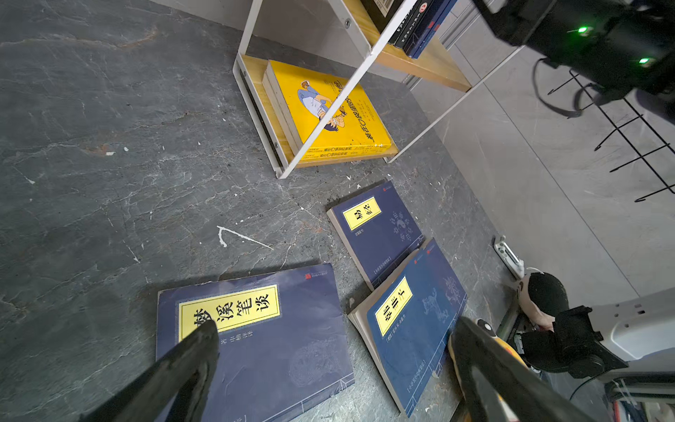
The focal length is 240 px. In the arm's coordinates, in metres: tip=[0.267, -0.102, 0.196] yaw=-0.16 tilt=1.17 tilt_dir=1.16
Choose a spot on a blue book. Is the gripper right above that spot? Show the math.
Blue book: pixel (284, 365)
Where the gripper would land: (237, 366)
Error right in the image ~ 0.047 m
Error up in the image ~ 0.003 m
Image right, in the arm's axes = (cos(yaw), sin(yaw)) = (cos(-0.16), sin(-0.16)) = (0.987, -0.159)
Image up, in the arm's axes = (-sin(yaw), cos(yaw)) = (0.159, 0.987)
Move = error right * image right + error up * image up = 0.047 * (0.987, -0.159) + 0.003 * (0.159, 0.987) = (0.047, -0.005) m
New position = tip + move = (0.267, -0.102) + (0.047, -0.005) = (0.314, -0.107) m
Distance to move = sqrt(0.047**2 + (-0.005)**2) = 0.047 m
Lined up (within 0.02 m)? 0.047 >= 0.02, so no
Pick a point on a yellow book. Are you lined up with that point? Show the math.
Yellow book: pixel (303, 91)
Where the gripper would land: (237, 366)
Error right in the image ~ 0.007 m
Error up in the image ~ 0.329 m
Image right, in the arm's axes = (cos(yaw), sin(yaw)) = (cos(-0.16), sin(-0.16)) = (0.987, -0.159)
Image up, in the arm's axes = (-sin(yaw), cos(yaw)) = (0.159, 0.987)
Move = error right * image right + error up * image up = 0.007 * (0.987, -0.159) + 0.329 * (0.159, 0.987) = (0.059, 0.324) m
New position = tip + move = (0.267, -0.102) + (0.059, 0.324) = (0.326, 0.222) m
Distance to move = sqrt(0.059**2 + 0.324**2) = 0.329 m
Lined up (within 0.02 m)? 0.329 >= 0.02, so no
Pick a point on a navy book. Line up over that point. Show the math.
Navy book: pixel (409, 320)
Where the gripper would land: (237, 366)
Error right in the image ~ 0.228 m
Error up in the image ~ 0.058 m
Image right, in the arm's axes = (cos(yaw), sin(yaw)) = (cos(-0.16), sin(-0.16)) = (0.987, -0.159)
Image up, in the arm's axes = (-sin(yaw), cos(yaw)) = (0.159, 0.987)
Move = error right * image right + error up * image up = 0.228 * (0.987, -0.159) + 0.058 * (0.159, 0.987) = (0.234, 0.021) m
New position = tip + move = (0.267, -0.102) + (0.234, 0.021) = (0.501, -0.081) m
Distance to move = sqrt(0.234**2 + 0.021**2) = 0.235 m
Lined up already (within 0.02 m)? 0.235 >= 0.02, so no
